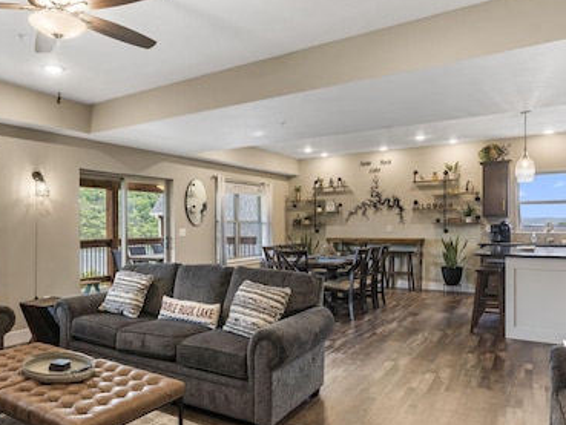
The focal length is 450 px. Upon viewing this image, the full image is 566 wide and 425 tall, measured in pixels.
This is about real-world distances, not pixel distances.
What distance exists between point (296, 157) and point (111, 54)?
21.0 feet

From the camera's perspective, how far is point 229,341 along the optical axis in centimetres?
297

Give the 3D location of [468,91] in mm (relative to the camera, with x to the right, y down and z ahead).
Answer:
(1501, -1002, 4096)

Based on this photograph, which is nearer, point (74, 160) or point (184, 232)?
point (74, 160)

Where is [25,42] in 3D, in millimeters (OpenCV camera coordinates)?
(-2027, -1342, 3296)

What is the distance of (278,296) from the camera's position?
10.7ft

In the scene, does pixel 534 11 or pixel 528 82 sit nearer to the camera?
pixel 534 11

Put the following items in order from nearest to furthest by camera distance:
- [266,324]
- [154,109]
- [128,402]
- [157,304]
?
[128,402]
[266,324]
[157,304]
[154,109]

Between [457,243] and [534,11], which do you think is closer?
[534,11]

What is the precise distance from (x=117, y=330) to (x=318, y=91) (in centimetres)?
253

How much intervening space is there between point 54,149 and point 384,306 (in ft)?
17.0

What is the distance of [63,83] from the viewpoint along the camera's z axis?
4.29 meters

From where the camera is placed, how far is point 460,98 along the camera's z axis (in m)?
4.31

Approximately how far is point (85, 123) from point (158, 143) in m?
1.02

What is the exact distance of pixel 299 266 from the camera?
6.39m

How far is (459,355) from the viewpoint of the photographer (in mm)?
4627

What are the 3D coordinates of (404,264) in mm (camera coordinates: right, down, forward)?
(2271, 1030, 9190)

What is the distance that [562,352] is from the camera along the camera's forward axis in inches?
94.5

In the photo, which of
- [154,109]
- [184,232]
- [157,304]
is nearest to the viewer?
[157,304]

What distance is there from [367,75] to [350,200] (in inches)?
245

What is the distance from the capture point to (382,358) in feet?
14.5

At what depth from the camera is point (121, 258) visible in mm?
5937

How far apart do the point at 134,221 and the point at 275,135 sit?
7.75 feet
